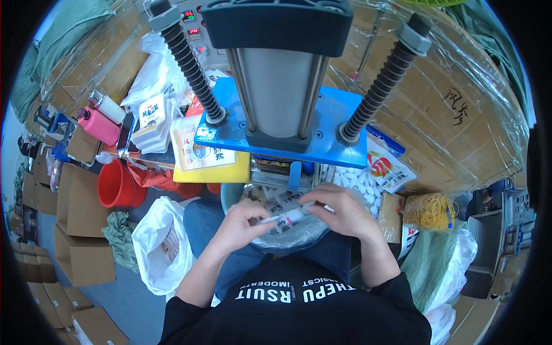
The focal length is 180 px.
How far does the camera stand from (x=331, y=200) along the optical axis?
25.4cm

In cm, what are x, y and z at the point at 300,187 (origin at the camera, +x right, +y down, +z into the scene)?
(7.3, 4.6, 44.5)

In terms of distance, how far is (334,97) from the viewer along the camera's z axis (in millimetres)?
233

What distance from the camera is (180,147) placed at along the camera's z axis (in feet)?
1.373

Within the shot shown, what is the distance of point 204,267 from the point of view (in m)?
0.268

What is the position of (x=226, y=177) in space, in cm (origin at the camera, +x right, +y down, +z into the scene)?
(-11.1, 2.0, 42.7)

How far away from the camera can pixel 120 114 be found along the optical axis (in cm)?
51.1

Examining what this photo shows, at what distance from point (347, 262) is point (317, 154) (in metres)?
0.453

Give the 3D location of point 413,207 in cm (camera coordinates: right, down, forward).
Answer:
(32.7, 8.8, 30.5)

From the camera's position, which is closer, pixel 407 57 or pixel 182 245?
pixel 407 57

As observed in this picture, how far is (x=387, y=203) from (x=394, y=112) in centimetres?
24.7

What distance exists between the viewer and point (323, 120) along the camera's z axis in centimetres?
22.3

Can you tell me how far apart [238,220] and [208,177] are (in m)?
0.187

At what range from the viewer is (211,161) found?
42.8 cm

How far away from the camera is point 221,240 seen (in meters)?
0.277

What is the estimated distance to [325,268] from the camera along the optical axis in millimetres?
421

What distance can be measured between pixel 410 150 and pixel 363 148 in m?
0.145

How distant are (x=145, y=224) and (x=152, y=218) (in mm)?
50

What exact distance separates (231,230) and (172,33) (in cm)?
28.1
